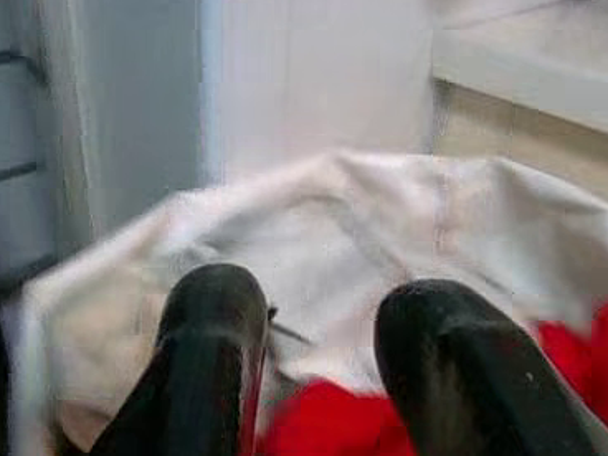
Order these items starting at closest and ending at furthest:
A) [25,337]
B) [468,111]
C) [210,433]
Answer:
[210,433], [25,337], [468,111]

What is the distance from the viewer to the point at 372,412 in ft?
0.761

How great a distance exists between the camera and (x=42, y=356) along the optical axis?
23.6cm

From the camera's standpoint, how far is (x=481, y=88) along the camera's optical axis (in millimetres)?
516

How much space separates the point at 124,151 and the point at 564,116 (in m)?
0.302

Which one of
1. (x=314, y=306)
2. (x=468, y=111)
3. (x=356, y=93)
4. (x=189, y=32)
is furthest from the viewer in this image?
(x=468, y=111)

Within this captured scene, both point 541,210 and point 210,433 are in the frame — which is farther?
point 541,210

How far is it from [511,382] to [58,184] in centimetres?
49.1

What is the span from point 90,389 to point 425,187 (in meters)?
0.237

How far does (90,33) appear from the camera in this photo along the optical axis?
42.1 centimetres

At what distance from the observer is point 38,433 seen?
21.5cm

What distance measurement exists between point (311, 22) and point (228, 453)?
340 millimetres

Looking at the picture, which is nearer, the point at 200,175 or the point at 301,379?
the point at 301,379

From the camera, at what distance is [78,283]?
0.267 meters

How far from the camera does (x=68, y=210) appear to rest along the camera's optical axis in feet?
1.666

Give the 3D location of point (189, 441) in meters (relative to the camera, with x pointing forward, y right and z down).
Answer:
(0.062, -0.011, 0.020)

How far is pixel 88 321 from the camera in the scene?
25.7 cm

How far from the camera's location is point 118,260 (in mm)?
287

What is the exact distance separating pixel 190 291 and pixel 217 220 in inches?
9.49

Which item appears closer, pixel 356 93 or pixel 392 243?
pixel 392 243

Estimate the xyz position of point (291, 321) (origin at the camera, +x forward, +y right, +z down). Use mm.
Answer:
(284, -5, 40)

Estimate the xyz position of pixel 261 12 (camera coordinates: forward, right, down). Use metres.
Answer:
(0.352, -0.022, -0.112)

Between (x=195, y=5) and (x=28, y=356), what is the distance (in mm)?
202
